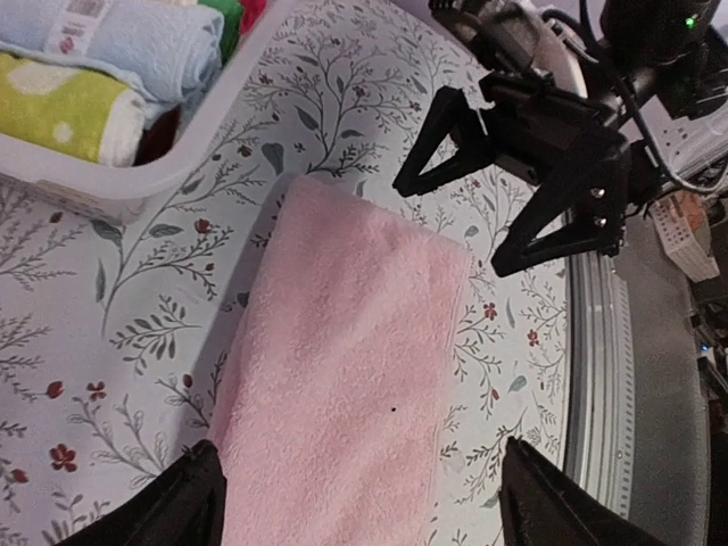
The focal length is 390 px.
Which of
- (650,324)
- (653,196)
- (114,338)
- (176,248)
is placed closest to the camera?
(114,338)

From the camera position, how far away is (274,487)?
191 millimetres

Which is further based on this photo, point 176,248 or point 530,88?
point 176,248

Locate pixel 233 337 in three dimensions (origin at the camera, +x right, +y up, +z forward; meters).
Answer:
(-0.079, -0.043, 0.231)

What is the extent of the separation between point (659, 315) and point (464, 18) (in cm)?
67.4

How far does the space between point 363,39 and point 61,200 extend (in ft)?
1.351

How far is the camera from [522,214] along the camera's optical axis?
0.169 m

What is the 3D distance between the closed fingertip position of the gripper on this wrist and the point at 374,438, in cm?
14.4

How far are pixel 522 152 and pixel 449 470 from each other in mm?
233

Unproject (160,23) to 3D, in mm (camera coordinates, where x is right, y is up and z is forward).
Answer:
(-105, 129, 159)

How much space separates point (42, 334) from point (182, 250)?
0.107 metres

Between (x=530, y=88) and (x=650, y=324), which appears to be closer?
(x=530, y=88)

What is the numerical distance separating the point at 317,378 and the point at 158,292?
0.113 meters

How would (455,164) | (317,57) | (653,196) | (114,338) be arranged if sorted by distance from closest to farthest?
(114,338), (455,164), (317,57), (653,196)

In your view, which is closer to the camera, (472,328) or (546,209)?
(546,209)

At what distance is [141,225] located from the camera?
0.749 ft

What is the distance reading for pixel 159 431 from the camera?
0.611 ft

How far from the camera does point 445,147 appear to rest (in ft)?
1.373

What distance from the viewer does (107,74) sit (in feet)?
0.488

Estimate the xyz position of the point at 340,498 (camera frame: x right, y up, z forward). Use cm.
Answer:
(-1.2, -13.9, 20.6)

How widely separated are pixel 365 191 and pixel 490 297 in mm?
153

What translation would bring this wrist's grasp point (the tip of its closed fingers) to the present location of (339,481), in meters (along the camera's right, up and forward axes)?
(-0.013, -0.078, 0.117)

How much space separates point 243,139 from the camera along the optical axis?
0.295m

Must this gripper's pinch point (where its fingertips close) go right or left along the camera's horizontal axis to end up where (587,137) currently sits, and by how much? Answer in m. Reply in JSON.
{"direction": "right", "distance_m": 0.107}

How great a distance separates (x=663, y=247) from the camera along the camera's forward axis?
0.715 metres

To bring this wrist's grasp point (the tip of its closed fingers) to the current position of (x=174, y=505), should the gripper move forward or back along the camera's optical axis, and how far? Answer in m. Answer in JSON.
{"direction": "back", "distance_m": 0.030}

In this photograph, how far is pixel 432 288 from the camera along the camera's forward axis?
28.7cm
